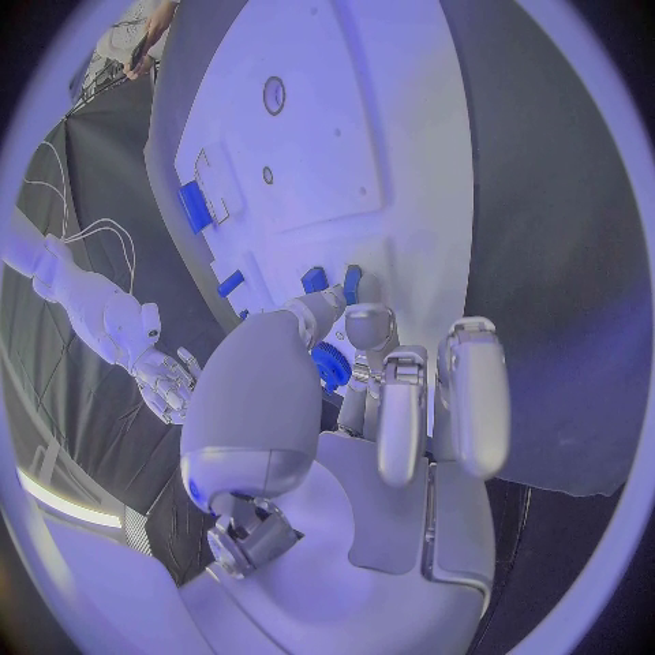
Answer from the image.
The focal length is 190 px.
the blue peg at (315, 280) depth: 14.9 cm
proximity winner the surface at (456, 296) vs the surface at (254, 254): the surface at (456, 296)
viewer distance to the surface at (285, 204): 13.8 cm
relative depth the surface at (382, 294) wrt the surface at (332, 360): -8.4 cm
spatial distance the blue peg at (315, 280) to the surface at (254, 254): 11.3 cm
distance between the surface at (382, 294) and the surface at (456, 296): 5.3 cm
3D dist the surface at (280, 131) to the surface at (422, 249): 11.9 cm
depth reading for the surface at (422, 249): 10.3 cm
